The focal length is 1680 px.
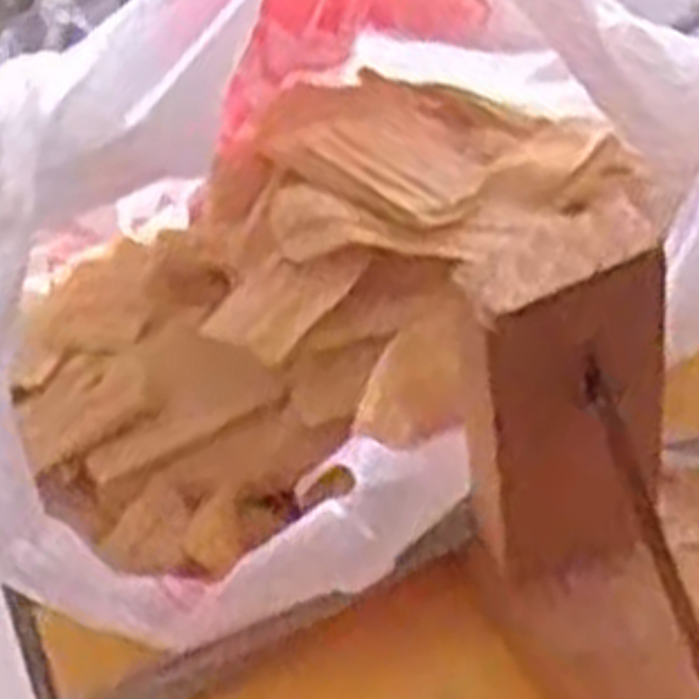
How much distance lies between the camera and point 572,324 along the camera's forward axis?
1.163 ft

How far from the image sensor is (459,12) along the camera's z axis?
20.42 inches

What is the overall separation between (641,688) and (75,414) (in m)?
0.172

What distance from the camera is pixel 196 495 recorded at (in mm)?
452

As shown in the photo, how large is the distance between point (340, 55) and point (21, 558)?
0.191 metres

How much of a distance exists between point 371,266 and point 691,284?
8.3 cm

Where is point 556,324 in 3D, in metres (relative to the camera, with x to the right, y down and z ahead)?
(0.043, -0.005, 0.353)

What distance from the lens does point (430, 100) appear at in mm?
513

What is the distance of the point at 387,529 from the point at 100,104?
0.419 feet

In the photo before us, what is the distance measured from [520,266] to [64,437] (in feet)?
0.528

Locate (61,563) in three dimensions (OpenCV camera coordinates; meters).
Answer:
(-0.068, 0.051, 0.397)

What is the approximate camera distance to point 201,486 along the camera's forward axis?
45.2cm

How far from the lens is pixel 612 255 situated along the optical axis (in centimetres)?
34.8

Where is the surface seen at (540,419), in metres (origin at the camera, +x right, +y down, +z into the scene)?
(0.043, 0.016, 0.375)

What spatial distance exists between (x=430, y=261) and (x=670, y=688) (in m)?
0.125

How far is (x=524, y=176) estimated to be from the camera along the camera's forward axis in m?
0.467

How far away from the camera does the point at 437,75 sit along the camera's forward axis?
0.525 metres

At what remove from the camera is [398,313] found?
17.32 inches
